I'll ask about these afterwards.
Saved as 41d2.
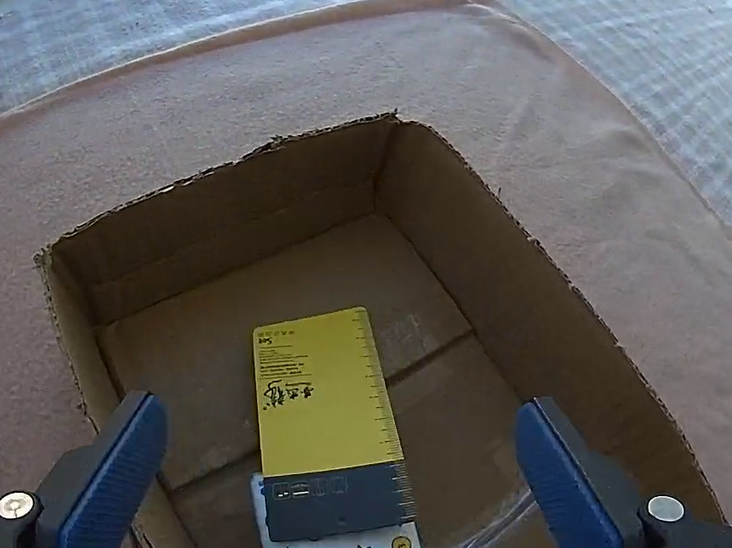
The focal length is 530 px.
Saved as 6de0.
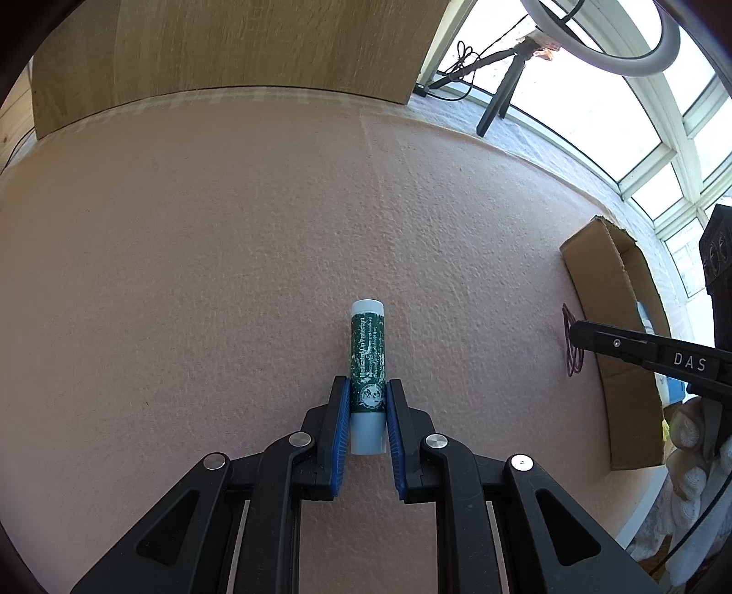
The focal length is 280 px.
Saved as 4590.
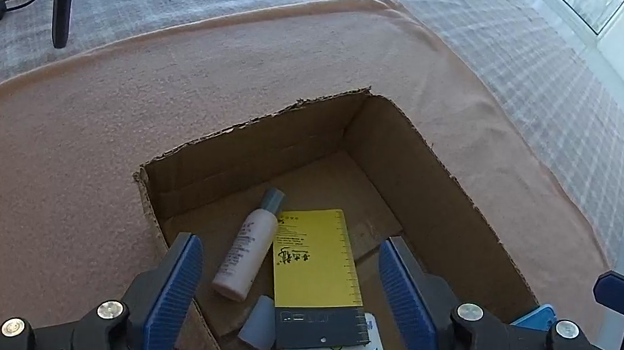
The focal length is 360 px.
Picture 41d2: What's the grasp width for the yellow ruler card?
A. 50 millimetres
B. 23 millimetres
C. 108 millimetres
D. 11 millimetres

A.

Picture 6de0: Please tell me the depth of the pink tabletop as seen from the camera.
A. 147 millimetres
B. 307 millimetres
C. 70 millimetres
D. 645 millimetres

A.

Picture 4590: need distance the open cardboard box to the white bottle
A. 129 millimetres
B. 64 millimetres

A.

